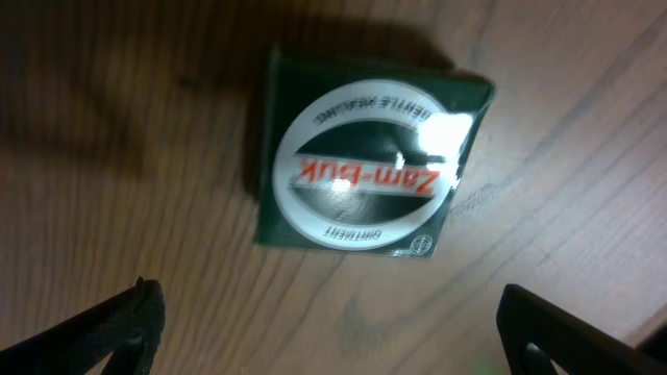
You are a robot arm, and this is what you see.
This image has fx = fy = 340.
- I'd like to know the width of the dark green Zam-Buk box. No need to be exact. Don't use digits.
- six centimetres
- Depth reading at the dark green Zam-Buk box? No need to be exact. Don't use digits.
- nine centimetres
